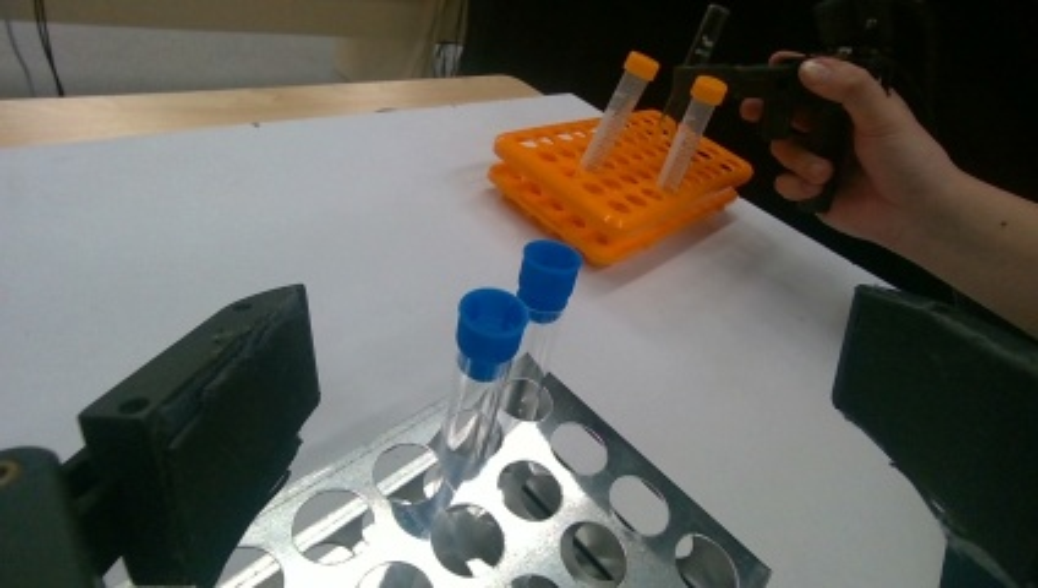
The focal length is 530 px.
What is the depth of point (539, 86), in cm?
145.3
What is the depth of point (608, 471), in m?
0.162
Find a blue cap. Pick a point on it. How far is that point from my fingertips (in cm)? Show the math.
Where the fingertips would meet: pixel (565, 303), depth ~ 11.2 cm
Blue cap: pixel (490, 312), depth ~ 12.7 cm
Ahead = object depth - fingertip depth = 12.7 - 11.2 = 1.5 cm
Right of the fingertips ~ -1.6 cm
Down from the fingertips ~ 0.2 cm
Straight-line distance = sqrt(ahead**2 + right**2 + down**2) = sqrt(1.5**2 + (-1.6)**2 + 0.2**2) = 2.2 cm
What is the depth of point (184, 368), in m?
0.063
